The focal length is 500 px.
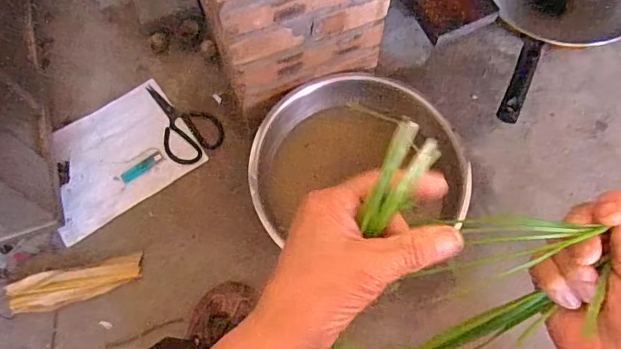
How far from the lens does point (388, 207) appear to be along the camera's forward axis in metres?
0.28

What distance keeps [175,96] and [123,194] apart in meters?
0.20

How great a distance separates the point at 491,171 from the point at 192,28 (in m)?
0.59

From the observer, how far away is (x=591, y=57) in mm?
943

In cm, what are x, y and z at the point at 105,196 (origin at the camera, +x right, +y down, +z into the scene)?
(-34.3, 3.6, 82.3)

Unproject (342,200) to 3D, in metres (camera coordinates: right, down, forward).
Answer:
(0.018, 0.015, 0.289)

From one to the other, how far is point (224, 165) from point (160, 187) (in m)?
0.11

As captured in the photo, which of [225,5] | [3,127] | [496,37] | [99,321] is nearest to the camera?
[225,5]

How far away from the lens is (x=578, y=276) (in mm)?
320

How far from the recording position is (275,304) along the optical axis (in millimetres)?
266

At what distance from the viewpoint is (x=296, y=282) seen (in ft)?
0.88

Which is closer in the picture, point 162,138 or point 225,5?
point 225,5

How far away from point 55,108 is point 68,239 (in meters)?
0.24

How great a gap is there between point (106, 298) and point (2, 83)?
1.152ft

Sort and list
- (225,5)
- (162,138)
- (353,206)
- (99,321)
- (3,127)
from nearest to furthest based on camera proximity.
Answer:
(353,206)
(225,5)
(3,127)
(99,321)
(162,138)

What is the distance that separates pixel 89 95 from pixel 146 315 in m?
0.40

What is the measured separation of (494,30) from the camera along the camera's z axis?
3.140 feet

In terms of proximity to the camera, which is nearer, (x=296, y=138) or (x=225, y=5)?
(x=225, y=5)

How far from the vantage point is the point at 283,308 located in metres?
0.26

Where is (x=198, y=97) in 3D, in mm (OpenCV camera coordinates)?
(-202, -139, 890)

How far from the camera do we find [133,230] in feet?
2.66

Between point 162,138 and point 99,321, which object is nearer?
point 99,321

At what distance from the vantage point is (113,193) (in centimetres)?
82.6
